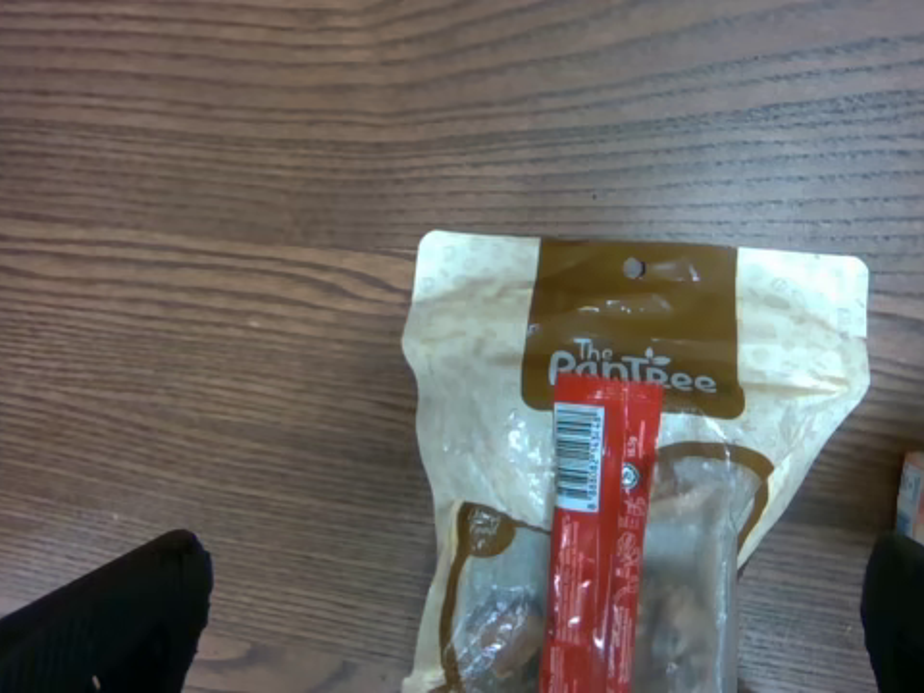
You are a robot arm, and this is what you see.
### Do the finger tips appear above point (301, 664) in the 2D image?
Yes.

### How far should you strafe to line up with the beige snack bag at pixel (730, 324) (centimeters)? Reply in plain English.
Estimate: 6.7 centimeters to the right.

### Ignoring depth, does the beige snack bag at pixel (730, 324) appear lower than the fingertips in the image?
No.

